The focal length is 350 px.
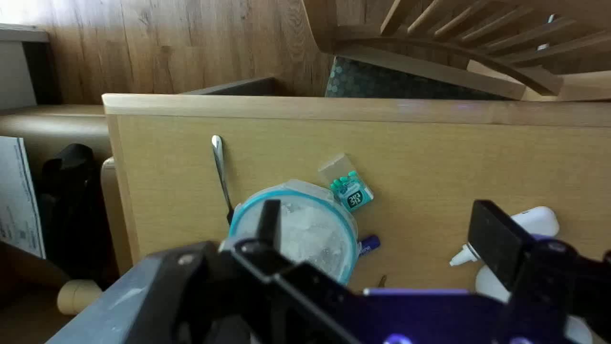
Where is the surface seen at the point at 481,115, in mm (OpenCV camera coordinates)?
(216, -72, 435)

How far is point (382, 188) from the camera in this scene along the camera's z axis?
0.477 metres

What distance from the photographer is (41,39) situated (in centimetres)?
137.5

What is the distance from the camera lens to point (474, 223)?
156 millimetres

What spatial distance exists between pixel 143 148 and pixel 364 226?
0.333 metres

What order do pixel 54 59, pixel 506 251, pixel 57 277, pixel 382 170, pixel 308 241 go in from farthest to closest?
pixel 54 59
pixel 57 277
pixel 382 170
pixel 308 241
pixel 506 251

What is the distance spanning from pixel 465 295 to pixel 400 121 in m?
0.371

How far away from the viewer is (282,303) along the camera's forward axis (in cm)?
9.3

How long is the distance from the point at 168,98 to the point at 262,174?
16.2 centimetres

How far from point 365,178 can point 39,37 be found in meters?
1.536

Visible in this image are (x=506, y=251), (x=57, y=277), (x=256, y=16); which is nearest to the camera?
(x=506, y=251)

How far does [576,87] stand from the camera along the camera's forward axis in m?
0.419

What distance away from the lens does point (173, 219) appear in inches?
20.79

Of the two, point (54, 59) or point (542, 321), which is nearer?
point (542, 321)

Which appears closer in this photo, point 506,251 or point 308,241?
point 506,251

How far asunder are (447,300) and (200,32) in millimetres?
1423

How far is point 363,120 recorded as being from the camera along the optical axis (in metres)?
0.449

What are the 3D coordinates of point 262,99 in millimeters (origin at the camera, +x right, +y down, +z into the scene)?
(-59, -97, 457)

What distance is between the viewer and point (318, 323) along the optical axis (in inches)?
3.15

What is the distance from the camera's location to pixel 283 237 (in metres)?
0.431

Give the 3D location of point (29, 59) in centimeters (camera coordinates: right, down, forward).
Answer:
(-105.8, -43.3, 133.3)

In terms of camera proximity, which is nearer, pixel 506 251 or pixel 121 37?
pixel 506 251

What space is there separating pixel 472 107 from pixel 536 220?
167 millimetres
